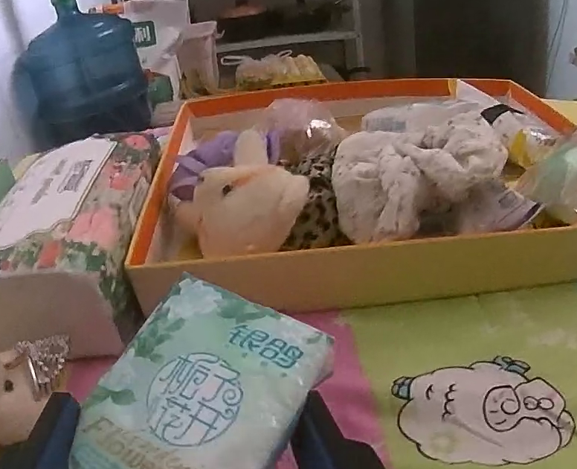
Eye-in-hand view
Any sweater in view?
no
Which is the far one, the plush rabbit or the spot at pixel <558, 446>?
plush rabbit
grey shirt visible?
no
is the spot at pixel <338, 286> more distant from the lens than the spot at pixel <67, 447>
yes
